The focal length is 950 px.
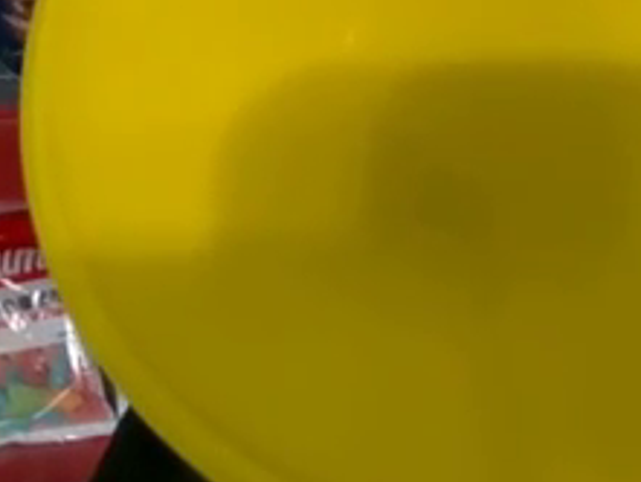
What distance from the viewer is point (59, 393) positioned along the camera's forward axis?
0.714 m

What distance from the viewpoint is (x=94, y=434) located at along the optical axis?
2.346 feet

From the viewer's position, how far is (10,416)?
708 millimetres

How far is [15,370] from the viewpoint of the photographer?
0.715 meters
